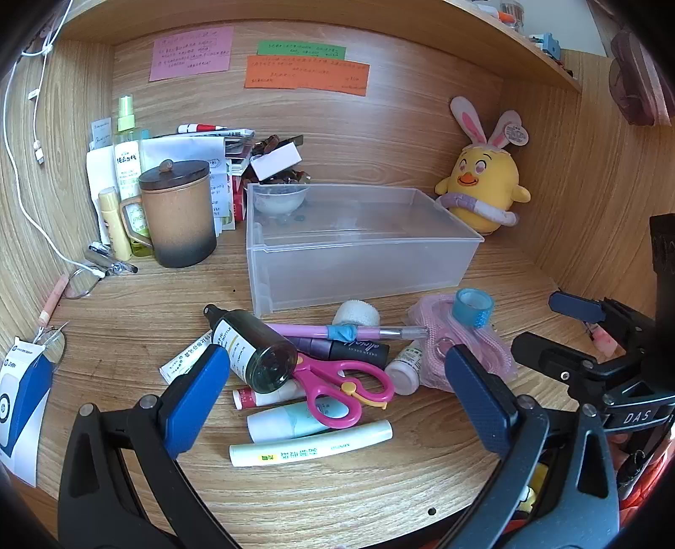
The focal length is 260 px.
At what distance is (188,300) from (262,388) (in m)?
0.15

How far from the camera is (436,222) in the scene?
345 mm

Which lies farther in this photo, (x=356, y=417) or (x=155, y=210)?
(x=155, y=210)

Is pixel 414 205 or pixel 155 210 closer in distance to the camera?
pixel 155 210

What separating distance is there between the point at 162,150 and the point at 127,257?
0.498 feet

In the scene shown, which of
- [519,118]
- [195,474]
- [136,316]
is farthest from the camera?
[519,118]

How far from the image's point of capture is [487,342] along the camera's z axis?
18.4 cm

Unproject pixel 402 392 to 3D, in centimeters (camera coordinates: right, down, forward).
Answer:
(4.9, 8.9, 17.7)

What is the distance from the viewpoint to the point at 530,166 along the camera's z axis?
0.38m

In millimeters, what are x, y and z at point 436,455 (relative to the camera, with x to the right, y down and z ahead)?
(71, 130, 143)

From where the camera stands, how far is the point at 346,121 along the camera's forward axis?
0.41m

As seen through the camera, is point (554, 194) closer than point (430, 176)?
Yes

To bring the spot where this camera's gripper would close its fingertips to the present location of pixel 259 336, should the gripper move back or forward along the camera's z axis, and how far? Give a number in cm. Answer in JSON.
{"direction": "forward", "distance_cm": 2.3}

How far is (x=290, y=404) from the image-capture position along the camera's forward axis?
16.1 cm

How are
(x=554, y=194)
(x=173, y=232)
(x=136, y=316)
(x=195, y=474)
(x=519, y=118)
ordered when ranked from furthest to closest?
(x=519, y=118)
(x=554, y=194)
(x=173, y=232)
(x=136, y=316)
(x=195, y=474)

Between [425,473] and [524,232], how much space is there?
0.48m

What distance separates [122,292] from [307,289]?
0.23 metres

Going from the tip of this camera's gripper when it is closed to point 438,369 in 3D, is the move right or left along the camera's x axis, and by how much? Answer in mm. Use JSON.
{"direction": "right", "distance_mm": 69}

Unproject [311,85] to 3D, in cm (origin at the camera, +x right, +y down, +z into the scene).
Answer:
(-4.5, -31.6, 35.1)

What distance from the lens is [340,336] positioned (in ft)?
0.61

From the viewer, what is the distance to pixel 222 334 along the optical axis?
15.9 cm

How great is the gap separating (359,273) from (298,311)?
0.228ft

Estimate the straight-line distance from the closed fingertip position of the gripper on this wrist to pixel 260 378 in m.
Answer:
0.06

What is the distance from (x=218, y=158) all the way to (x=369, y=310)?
260 mm

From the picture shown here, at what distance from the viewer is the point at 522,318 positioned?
272 millimetres

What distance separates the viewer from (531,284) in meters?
0.34

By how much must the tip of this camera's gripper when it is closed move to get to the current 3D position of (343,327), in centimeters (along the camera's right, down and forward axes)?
(0.5, 0.5, 6.0)
